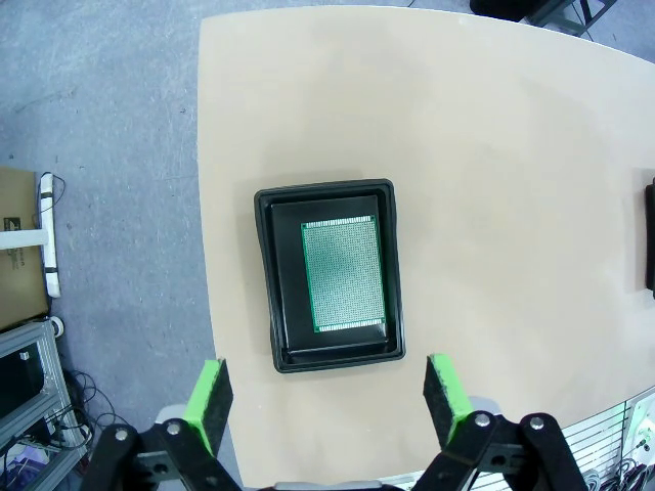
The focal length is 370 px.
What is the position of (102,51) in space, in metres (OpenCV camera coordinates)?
(-0.917, -0.805, 1.142)

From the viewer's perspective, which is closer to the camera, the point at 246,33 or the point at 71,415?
the point at 246,33

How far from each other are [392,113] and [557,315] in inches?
13.34

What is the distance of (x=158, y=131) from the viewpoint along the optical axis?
1201 millimetres

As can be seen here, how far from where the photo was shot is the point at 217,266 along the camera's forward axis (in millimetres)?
386

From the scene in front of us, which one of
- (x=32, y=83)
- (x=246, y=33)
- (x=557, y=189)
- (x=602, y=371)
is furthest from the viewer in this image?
(x=32, y=83)

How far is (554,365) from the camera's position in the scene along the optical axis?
430mm

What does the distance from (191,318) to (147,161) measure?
1.970 feet

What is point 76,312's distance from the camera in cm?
123.4

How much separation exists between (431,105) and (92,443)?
1785mm

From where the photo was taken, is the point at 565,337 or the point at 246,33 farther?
the point at 565,337

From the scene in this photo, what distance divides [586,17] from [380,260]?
1.836 metres

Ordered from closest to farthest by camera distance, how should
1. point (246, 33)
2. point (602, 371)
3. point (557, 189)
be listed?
point (246, 33), point (557, 189), point (602, 371)

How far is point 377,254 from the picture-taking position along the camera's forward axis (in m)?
0.394

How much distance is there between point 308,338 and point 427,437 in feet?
0.686

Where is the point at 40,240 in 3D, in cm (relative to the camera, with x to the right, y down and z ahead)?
(-112.1, -3.5, 112.3)

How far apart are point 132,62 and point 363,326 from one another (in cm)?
137.2

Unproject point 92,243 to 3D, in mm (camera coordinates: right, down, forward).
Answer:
(-908, -23, 1218)

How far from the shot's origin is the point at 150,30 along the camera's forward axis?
1.154 meters

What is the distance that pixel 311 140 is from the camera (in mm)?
384

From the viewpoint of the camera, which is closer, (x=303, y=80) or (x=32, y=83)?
(x=303, y=80)

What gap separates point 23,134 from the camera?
113.6 cm

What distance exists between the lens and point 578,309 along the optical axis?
42.7cm
